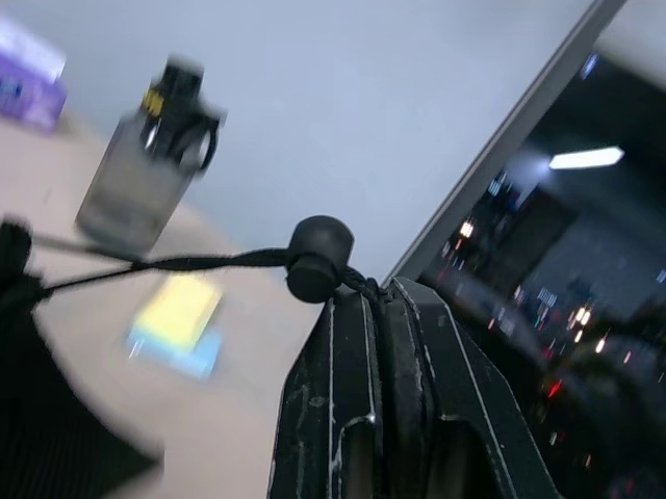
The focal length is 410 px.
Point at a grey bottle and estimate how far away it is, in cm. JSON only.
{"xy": [151, 161], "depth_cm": 38.3}
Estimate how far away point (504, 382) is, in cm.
6.4
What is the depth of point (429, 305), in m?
0.079
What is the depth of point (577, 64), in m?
0.741
